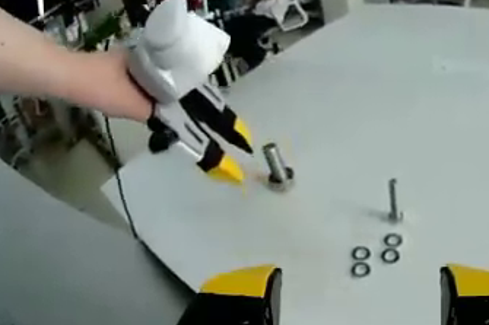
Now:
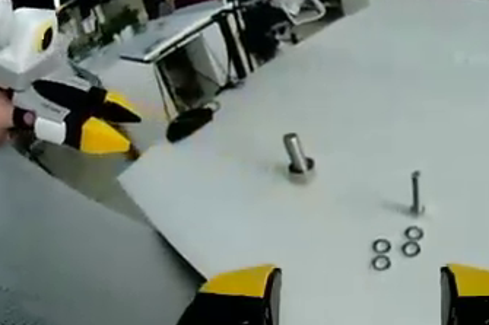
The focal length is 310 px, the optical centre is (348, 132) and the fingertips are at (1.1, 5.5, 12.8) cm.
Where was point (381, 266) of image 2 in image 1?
[361, 273]
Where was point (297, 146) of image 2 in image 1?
[276, 156]
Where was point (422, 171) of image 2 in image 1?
[399, 178]
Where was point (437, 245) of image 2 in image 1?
[418, 251]
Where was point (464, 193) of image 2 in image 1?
[443, 198]
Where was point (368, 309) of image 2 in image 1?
[349, 316]
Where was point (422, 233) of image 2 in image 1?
[401, 240]
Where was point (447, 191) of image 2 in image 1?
[426, 197]
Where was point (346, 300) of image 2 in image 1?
[327, 307]
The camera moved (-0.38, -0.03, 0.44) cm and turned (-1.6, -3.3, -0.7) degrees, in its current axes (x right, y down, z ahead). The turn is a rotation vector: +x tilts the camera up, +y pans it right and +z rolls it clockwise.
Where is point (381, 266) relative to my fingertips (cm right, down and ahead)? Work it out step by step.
Match in image 1: (361, 273)
Lens distortion: too large to triangulate
Estimated depth: about 27.6 cm
Right of the camera: about 3.2 cm
Down from the camera: about 12.9 cm
Offset = (right, down, depth) - fingertips = (3.2, 12.9, 27.6) - (1.1, 5.5, 12.8) = (2.1, 7.4, 14.8) cm
Between the fingers? no
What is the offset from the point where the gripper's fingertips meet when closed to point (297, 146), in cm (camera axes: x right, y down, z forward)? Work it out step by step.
Match in image 1: (276, 156)
Lens distortion: small
Corrected for the turn = (276, 156) rotated by (1.6, 3.3, 0.7) degrees = (294, 146)
Parallax in x = 294 - 297 = -3 px, too small to triangulate
Estimated depth: about 36.7 cm
Right of the camera: about -6.2 cm
Down from the camera: about 1.7 cm
Offset = (right, down, depth) - fingertips = (-6.2, 1.7, 36.7) - (1.1, 5.5, 12.8) = (-7.3, -3.8, 23.9) cm
Between the fingers? no
